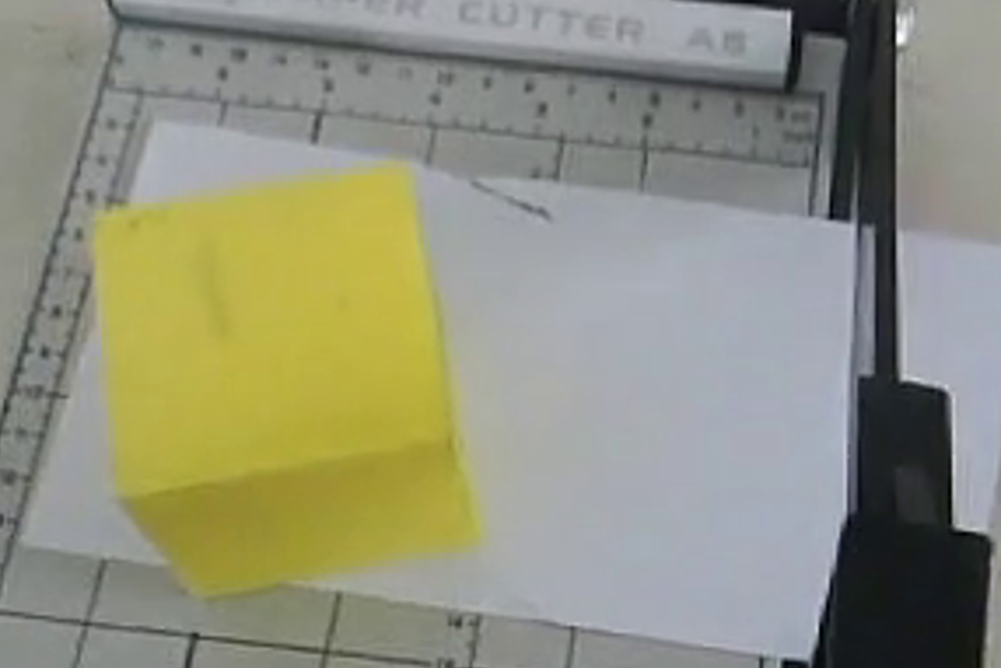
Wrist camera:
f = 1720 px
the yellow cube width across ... 2.4 inches
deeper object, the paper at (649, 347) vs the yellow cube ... the paper
